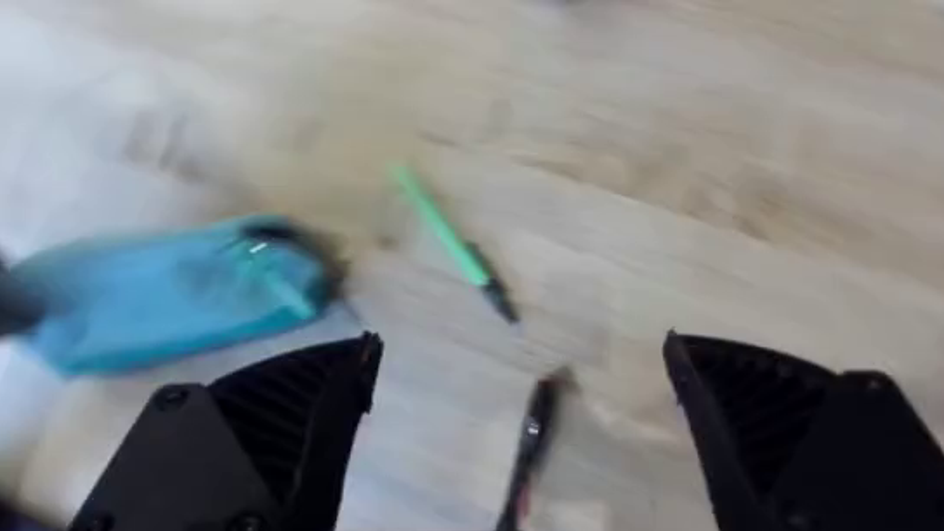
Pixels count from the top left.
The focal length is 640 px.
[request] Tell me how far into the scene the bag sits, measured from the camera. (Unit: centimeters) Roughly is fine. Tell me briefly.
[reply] Relative to the camera, the bag sits at a depth of 40 cm.
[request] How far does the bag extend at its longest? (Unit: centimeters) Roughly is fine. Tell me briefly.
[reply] At full length, the bag measures close to 18 cm.
